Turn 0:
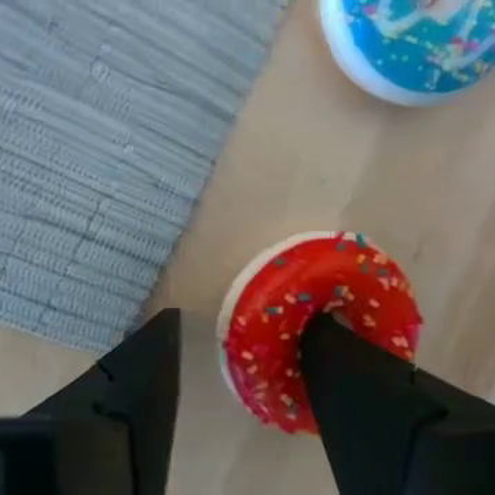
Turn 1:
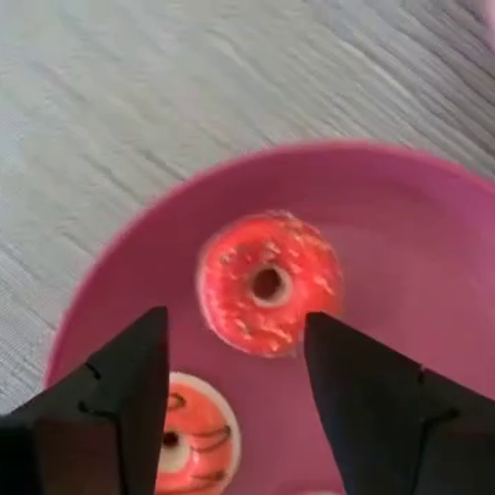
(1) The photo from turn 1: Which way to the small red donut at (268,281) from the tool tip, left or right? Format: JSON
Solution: {"answer": "right"}
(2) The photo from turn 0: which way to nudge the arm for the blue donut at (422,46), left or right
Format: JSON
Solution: {"answer": "right"}
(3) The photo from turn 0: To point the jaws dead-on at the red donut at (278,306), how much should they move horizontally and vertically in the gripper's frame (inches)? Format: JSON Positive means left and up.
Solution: {"left_in": -0.3, "up_in": 0.3}
